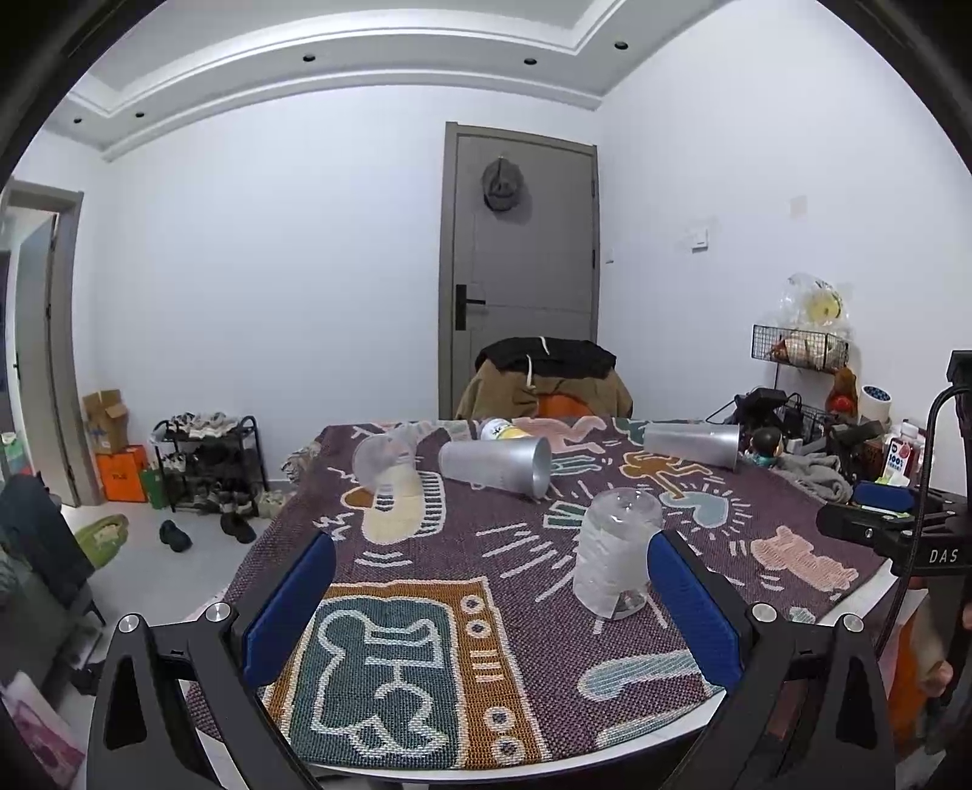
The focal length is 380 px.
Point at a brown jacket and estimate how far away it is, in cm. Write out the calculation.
Pixel: (494, 393)
Edges: (466, 389), (626, 389)
Span in the image = 626 - 466 = 160 px
Physical span ≈ 56.5 cm
Distance from the camera = focal length * physical span / span in the image = 380 * 56.5 / 160 = 134.2 cm
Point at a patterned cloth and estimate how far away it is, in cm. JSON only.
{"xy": [450, 646], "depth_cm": 25.2}
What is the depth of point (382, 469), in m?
0.494
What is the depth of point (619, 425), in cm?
75.5
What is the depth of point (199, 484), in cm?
158.6
